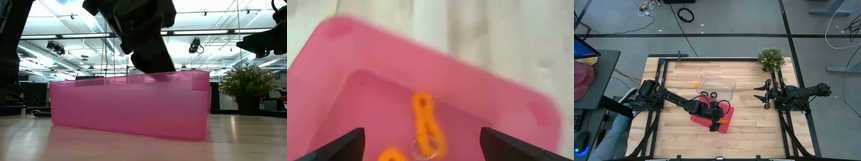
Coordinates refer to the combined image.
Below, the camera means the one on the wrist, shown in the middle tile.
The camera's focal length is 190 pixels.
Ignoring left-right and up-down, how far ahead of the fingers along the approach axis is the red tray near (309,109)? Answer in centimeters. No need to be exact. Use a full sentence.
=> The approach-axis offset between the TCP and the red tray near (309,109) is 8 cm.
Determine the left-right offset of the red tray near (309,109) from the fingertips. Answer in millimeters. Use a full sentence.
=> The horizontal offset in the image from the tool tip to the red tray near (309,109) is 109 mm to the left.
